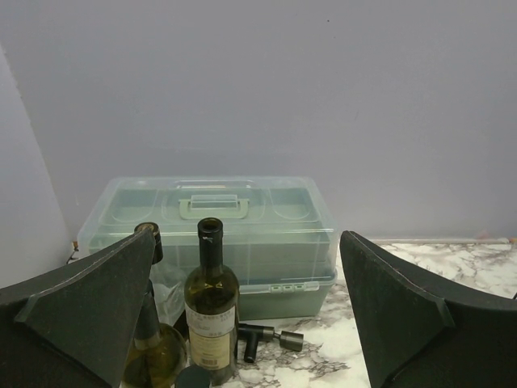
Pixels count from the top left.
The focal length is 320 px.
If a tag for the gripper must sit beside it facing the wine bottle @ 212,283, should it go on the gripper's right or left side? left
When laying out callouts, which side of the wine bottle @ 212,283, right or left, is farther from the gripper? left
